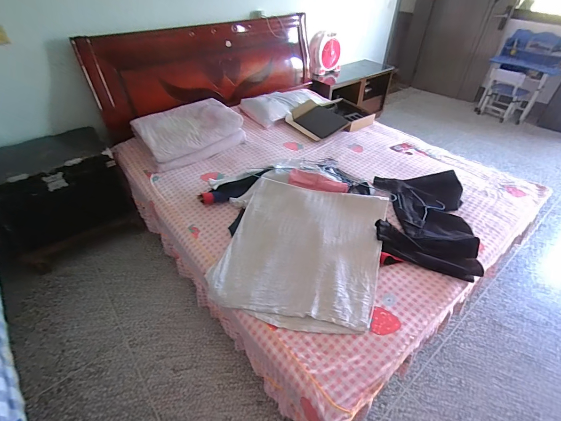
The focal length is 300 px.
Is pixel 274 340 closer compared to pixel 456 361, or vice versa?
pixel 274 340

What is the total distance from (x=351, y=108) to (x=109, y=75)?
1.842 meters

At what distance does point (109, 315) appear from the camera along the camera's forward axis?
1.682 meters

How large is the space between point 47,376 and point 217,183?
1.258 m

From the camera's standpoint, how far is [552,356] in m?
1.481

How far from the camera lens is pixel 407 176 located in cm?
177.5

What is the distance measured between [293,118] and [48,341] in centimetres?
207.8

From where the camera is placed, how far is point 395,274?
120.0 centimetres

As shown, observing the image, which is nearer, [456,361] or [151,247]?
[456,361]

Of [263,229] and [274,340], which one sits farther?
[263,229]

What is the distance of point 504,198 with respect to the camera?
1.600 meters

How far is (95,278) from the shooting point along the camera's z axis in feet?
6.352

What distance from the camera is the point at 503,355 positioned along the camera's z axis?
1474 mm

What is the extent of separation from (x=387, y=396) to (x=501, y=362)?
619mm

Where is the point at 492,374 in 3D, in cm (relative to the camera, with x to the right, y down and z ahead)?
(100.7, 77.8, 140.8)

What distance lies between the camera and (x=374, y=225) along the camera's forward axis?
132.7cm

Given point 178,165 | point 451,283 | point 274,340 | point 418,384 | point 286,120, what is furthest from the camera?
point 286,120

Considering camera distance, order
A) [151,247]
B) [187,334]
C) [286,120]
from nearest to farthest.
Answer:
[187,334] → [151,247] → [286,120]

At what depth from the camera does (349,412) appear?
2.812 feet

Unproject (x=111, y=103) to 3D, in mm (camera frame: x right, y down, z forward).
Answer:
(-1036, -656, 1813)

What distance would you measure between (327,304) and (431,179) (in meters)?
1.011

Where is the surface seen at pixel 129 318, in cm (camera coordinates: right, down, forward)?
(-84.7, 60.5, 165.7)

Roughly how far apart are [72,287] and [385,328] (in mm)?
1884
